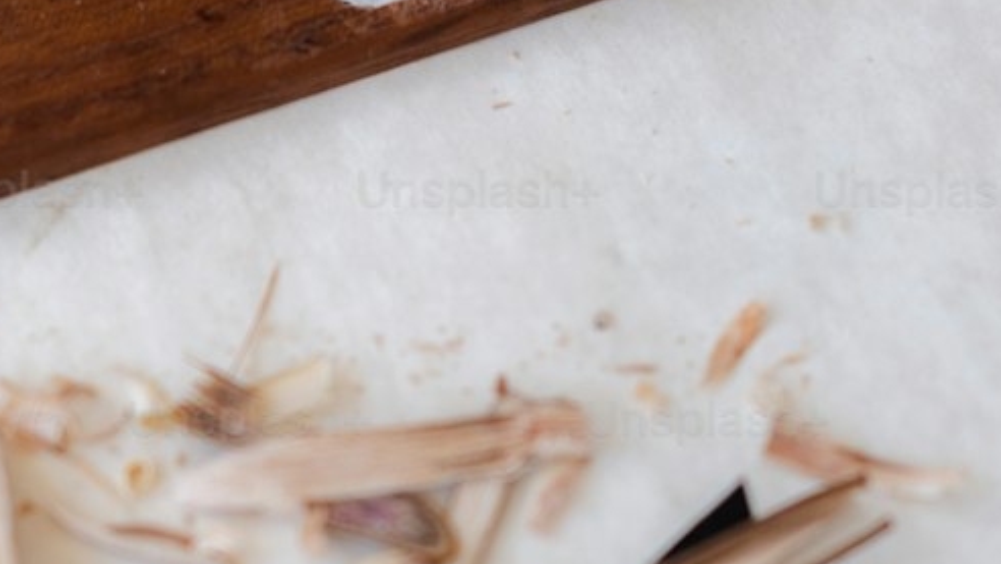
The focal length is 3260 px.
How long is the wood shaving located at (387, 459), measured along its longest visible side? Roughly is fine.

0.04 m.

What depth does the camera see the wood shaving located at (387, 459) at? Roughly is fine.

0.31 m.

